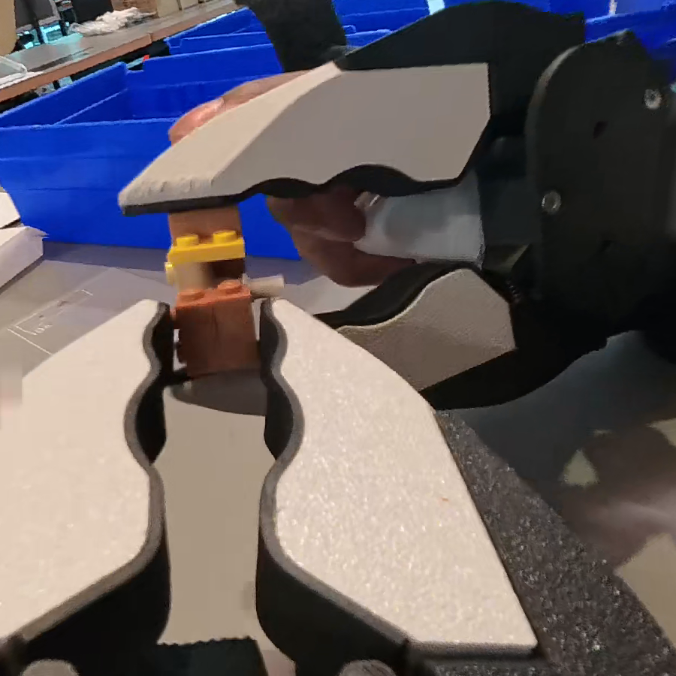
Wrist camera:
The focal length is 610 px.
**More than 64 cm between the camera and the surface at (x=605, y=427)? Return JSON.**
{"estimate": false}

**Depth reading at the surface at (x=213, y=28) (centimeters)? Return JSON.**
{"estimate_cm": 87.2}

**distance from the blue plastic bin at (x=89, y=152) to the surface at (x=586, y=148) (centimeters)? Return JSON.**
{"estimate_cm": 34.8}

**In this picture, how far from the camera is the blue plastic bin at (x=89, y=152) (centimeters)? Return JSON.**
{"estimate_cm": 40.9}

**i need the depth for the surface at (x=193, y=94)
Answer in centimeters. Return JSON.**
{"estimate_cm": 58.4}

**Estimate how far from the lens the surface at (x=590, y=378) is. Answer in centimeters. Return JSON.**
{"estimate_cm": 29.8}

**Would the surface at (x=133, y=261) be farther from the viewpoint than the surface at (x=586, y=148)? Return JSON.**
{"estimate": true}

